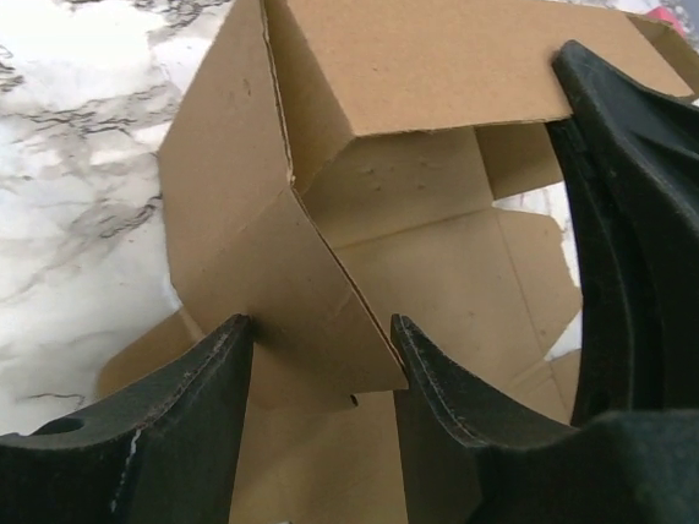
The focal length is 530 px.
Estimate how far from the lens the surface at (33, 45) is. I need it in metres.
0.17 m
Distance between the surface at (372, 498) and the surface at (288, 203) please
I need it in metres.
0.14 m
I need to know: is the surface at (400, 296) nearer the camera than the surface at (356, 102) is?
No
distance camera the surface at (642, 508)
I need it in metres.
0.03 m
